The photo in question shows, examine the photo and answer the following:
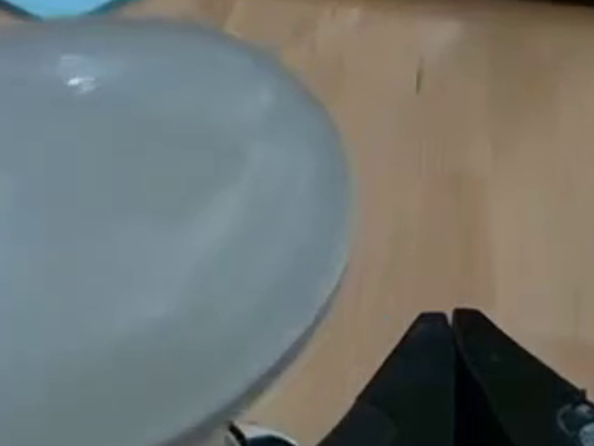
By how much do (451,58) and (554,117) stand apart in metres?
0.08

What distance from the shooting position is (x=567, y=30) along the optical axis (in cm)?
44.7

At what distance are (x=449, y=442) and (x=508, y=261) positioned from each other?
0.856 feet

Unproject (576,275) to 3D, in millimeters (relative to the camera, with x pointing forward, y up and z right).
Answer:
(303, -24, 129)

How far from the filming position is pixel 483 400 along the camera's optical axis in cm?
7.6

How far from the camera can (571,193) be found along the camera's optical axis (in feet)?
1.11

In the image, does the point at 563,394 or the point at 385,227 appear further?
the point at 385,227

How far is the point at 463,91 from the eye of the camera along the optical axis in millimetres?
401

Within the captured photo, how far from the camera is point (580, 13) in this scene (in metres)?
0.46

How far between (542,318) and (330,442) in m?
0.25

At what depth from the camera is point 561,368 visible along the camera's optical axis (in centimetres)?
27.1

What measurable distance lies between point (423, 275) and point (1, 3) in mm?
340

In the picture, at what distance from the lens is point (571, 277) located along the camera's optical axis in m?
0.30

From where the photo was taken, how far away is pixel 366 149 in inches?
14.46

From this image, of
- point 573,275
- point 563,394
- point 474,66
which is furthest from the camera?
point 474,66

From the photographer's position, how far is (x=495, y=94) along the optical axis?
39.9 cm

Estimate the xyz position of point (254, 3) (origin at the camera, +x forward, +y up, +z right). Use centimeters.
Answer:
(47.5, 15.0, -2.7)

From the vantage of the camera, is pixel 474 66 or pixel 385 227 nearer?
pixel 385 227

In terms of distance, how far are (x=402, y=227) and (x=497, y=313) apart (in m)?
0.06

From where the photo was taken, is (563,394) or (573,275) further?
(573,275)

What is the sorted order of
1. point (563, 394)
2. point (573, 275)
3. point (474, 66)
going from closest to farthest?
1. point (563, 394)
2. point (573, 275)
3. point (474, 66)

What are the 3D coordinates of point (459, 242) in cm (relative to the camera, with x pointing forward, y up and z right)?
(31.9, -0.9, 7.8)
